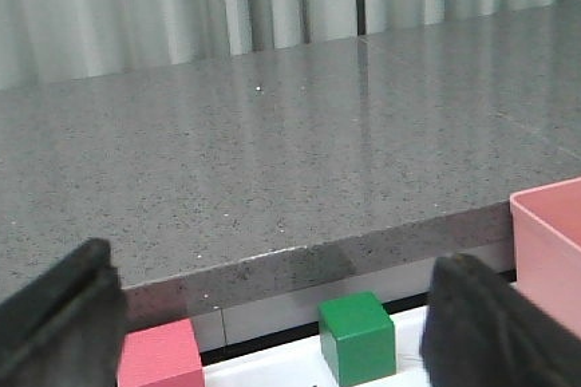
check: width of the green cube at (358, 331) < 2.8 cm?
No.

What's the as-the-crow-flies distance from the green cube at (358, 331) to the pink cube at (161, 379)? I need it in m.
0.151

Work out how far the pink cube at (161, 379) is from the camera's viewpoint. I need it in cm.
46.0

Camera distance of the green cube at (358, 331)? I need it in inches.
19.9

